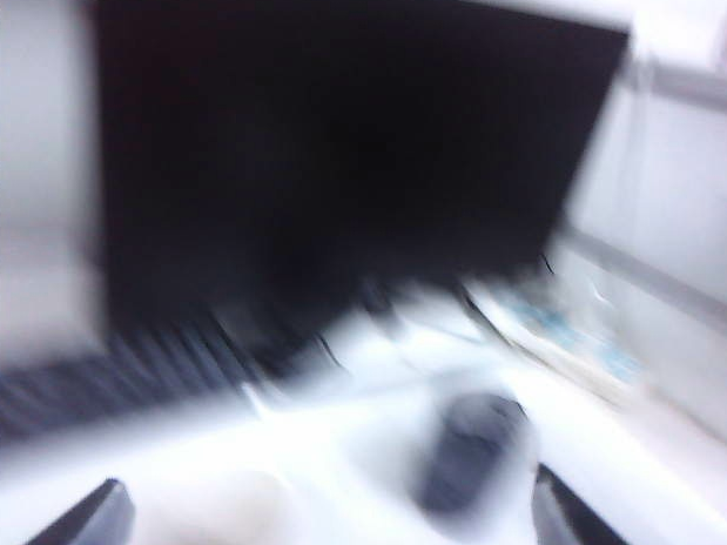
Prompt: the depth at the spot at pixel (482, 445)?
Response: About 0.403 m

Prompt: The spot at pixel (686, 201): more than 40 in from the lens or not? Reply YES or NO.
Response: NO

